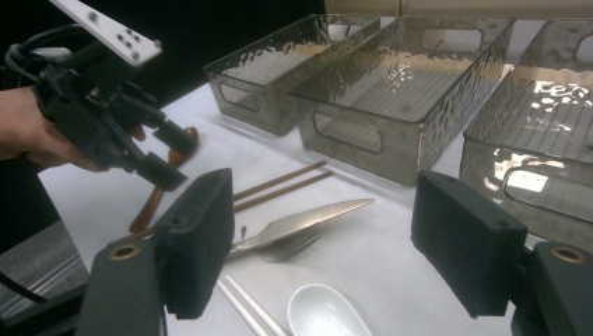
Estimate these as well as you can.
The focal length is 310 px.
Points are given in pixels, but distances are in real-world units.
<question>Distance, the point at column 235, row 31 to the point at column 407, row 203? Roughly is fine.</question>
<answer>Close to 138 centimetres.</answer>
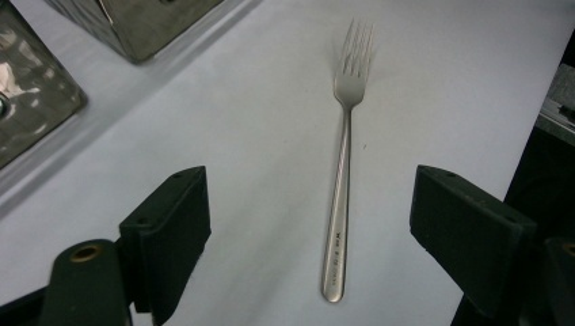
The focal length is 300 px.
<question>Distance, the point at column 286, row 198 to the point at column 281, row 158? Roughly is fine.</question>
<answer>Close to 3 centimetres.</answer>
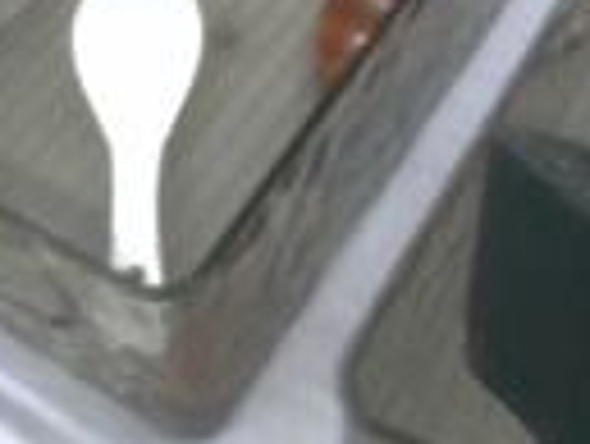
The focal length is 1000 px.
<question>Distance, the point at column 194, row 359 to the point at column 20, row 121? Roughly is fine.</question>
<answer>Close to 13 centimetres.</answer>
